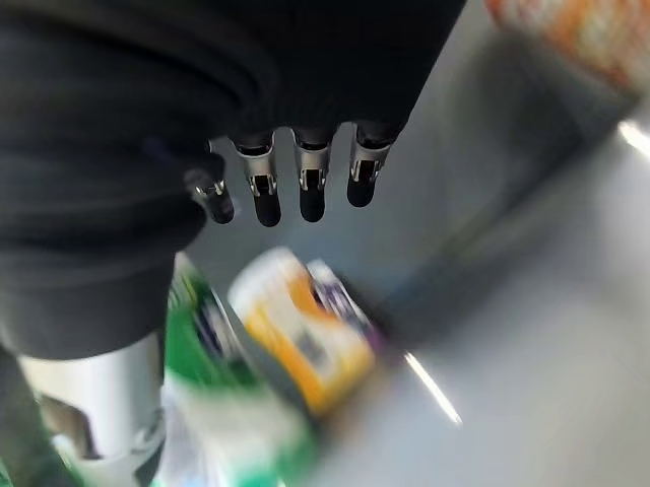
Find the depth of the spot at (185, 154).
The spot at (185, 154) sits about 55 mm away.
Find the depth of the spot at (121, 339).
The spot at (121, 339) sits about 64 mm away.
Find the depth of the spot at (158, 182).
The spot at (158, 182) sits about 52 mm away.
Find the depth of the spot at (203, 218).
The spot at (203, 218) sits about 69 mm away.
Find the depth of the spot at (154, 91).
The spot at (154, 91) sits about 45 mm away.
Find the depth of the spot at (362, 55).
The spot at (362, 55) sits about 59 mm away.
